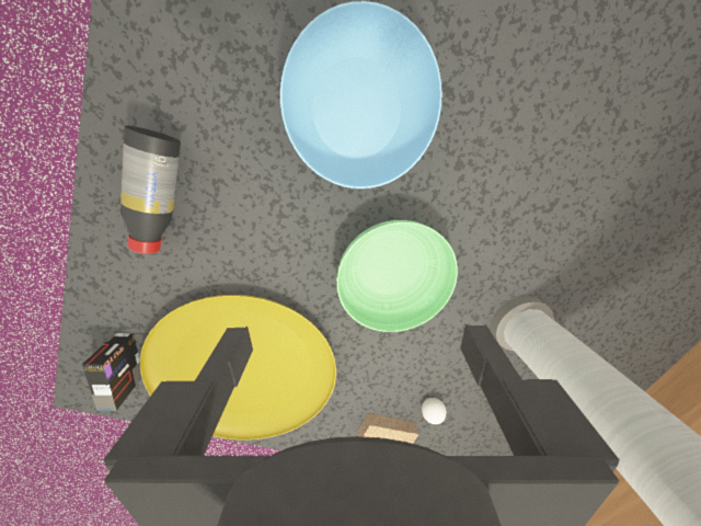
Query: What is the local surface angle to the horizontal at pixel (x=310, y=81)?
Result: Roughly 40 deg.
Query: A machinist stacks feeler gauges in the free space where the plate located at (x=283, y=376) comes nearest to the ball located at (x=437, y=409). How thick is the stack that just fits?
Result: Roughly 0.16 m.
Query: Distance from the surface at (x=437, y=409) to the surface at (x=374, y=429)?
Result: Roughly 0.11 m.
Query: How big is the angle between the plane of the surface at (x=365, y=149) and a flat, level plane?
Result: Roughly 0 deg.
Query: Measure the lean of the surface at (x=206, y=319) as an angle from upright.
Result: Roughly 83 deg.
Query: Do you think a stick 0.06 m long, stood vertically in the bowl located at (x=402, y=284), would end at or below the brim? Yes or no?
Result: No.
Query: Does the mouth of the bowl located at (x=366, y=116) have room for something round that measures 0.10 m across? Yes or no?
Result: Yes.
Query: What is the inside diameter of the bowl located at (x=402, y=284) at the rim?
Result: Roughly 0.14 m.
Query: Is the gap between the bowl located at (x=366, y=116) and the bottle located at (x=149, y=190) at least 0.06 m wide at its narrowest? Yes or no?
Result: Yes.
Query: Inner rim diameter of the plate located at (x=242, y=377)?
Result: Roughly 0.27 m.
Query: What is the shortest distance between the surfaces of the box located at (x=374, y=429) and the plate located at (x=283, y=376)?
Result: Roughly 0.09 m.
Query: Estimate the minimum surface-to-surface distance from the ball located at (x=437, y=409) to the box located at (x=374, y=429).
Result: Roughly 0.04 m.
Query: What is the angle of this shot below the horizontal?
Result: Roughly 66 deg.
